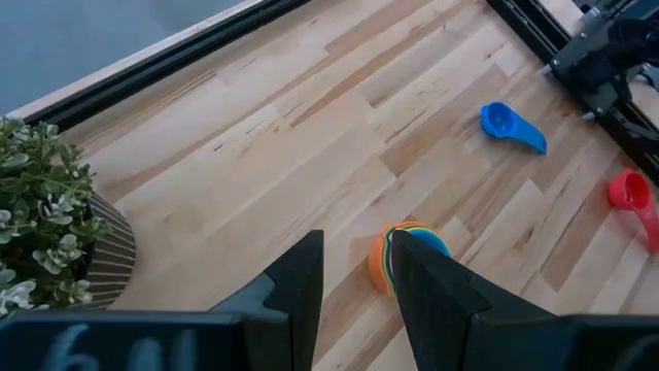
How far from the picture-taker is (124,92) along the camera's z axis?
0.37m

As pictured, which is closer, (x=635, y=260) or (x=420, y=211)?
(x=420, y=211)

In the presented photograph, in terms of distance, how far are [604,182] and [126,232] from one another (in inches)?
26.93

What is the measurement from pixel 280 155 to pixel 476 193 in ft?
0.91

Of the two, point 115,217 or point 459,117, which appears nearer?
point 115,217

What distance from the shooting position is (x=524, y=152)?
513mm

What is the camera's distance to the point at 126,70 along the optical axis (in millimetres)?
370

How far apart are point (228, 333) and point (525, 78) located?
0.65 m

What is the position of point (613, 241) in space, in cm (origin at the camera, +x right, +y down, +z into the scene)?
(43.7, 8.3, 51.1)

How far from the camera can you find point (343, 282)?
385mm

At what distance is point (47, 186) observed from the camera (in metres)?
0.17

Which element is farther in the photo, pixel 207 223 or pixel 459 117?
pixel 459 117

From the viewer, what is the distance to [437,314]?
72 mm

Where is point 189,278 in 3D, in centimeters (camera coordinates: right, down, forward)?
(-14.7, 9.4, 34.5)

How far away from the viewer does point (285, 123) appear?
42.1 cm

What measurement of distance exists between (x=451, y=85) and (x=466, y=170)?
0.454ft

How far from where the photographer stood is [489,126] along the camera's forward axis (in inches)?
19.00

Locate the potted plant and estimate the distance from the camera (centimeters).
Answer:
(46, 222), 17.8 centimeters
